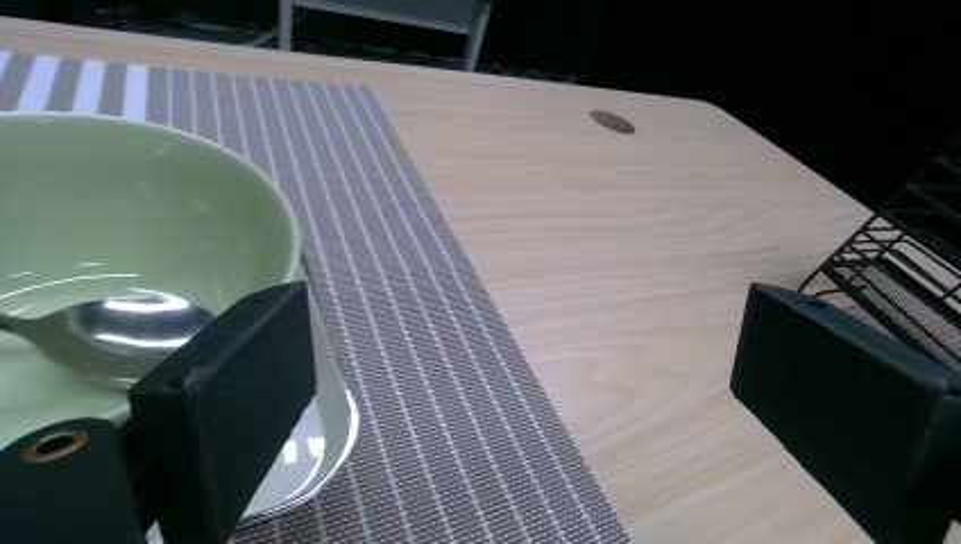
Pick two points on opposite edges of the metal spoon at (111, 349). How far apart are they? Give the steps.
Physical size ≈ 2.9 cm
Edge pixels: (104, 299), (117, 387)
Apparent size = √((117 - 104)² + (387 - 299)²) = 89 px
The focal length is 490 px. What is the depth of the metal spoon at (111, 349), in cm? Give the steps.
Depth = focal length · physical size / apparent size = 490 · 2.9 / 89 = 16.0 cm
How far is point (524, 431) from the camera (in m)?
0.20
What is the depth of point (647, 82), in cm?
165.6
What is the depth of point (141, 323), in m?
0.16
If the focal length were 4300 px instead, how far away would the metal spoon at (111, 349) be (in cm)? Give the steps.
Depth = focal length · physical size / apparent size = 4300 · 2.9 / 89 = 140.1 cm
